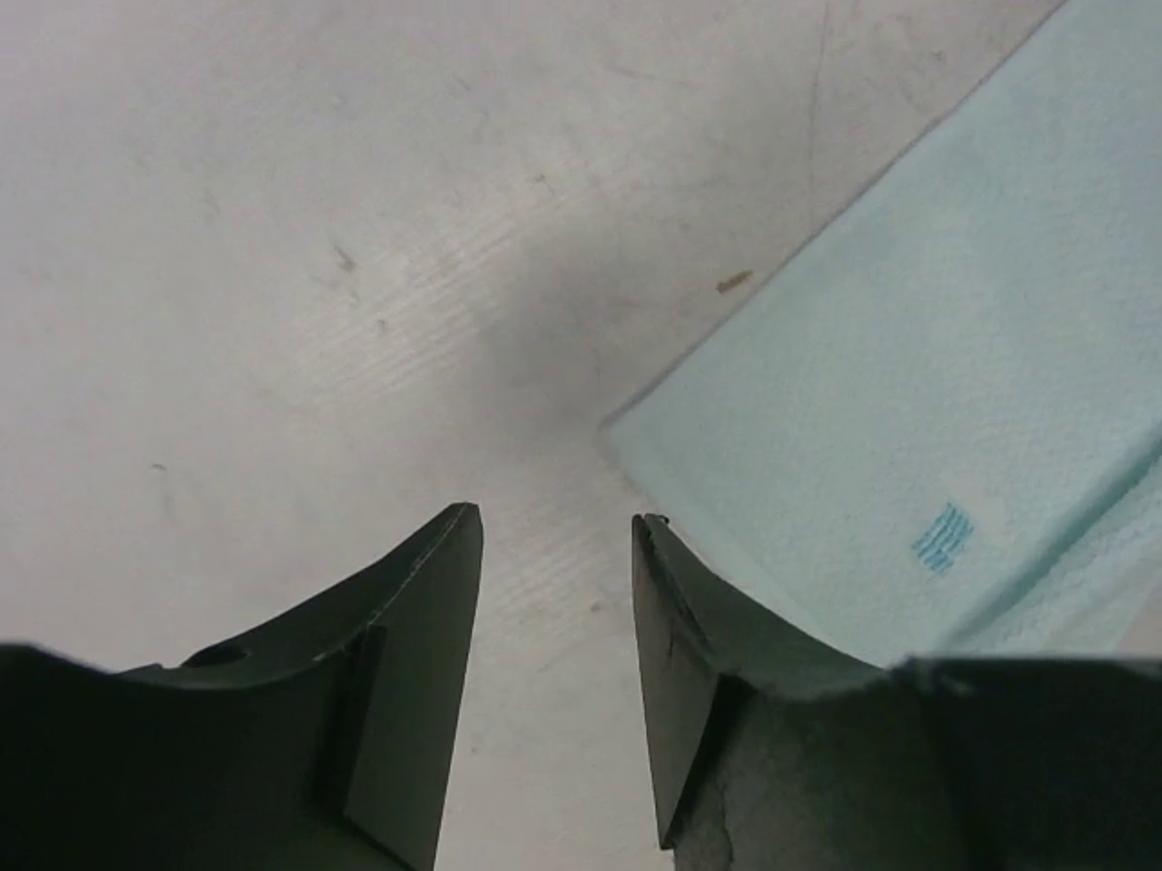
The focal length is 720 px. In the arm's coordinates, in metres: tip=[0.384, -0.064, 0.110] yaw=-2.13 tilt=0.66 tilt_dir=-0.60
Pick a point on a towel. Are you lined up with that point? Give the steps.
Towel: pixel (905, 445)
Going straight down, the gripper lands at: (557, 430)
Error right in the picture ≈ 0.121 m
Error up in the picture ≈ -0.006 m
Picture right, in the arm's axes = (cos(yaw), sin(yaw)) = (cos(-2.13), sin(-2.13)) = (-0.531, -0.848)
Picture up, in the arm's axes = (-sin(yaw), cos(yaw)) = (0.848, -0.531)
Move = error right × picture right + error up × picture up = 0.121 × (-0.531, -0.848) + (-0.006) × (0.848, -0.531) = (-0.069, -0.099) m
New position = tip + move = (0.384, -0.064) + (-0.069, -0.099) = (0.315, -0.163) m
Distance to move = √((-0.069)² + (-0.099)²) = 0.121 m
Lined up (within 0.02 m)? 0.121 ≥ 0.02, so no
